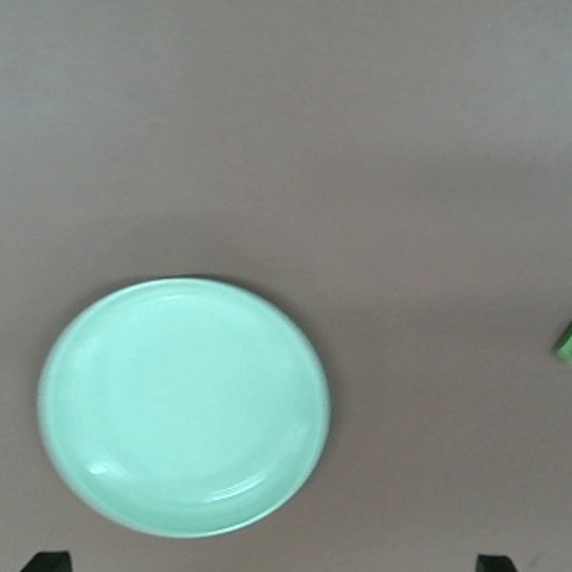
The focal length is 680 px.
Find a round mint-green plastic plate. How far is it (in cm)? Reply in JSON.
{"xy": [183, 393], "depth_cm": 50.2}
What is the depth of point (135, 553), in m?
0.544
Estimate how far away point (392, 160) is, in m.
0.470
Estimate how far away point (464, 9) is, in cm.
44.5
